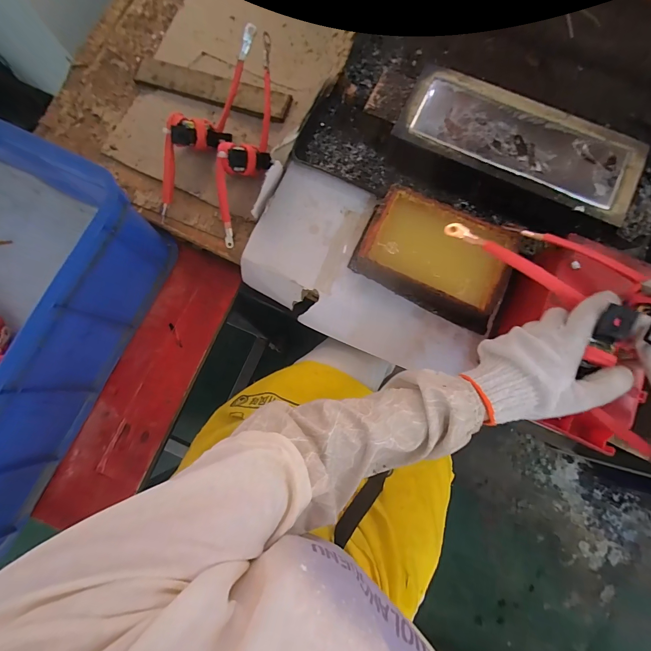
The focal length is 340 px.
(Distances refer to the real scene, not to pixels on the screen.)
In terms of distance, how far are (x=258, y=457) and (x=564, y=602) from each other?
4.821ft

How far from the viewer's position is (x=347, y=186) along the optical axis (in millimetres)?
574

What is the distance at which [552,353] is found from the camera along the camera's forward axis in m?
0.324

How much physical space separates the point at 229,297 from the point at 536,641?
4.818 ft

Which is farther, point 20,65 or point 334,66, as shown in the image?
point 20,65

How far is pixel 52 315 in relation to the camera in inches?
16.82

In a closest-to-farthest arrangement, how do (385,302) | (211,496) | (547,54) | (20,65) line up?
(211,496) < (385,302) < (547,54) < (20,65)

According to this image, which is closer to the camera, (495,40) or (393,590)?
(393,590)

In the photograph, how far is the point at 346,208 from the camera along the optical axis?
573 millimetres

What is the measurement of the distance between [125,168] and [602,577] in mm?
1781

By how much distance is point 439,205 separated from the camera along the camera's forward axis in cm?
50.1

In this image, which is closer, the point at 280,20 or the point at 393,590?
the point at 393,590

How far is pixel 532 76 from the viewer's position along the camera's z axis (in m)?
0.614

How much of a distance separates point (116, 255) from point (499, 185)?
57.9 cm

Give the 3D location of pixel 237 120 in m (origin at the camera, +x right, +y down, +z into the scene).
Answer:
(-0.160, -0.375, 0.629)

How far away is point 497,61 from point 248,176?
0.497 meters

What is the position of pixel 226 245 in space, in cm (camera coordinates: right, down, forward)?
(-16.8, -13.5, 58.3)

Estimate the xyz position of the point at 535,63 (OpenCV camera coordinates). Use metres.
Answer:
(0.381, -0.475, 0.623)

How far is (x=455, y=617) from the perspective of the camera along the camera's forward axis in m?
1.120

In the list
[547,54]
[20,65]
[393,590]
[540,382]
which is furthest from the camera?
[20,65]

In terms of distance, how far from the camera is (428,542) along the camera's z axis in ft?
1.625

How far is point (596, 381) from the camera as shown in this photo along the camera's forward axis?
1.037 feet

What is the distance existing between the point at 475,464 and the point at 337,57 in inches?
48.99
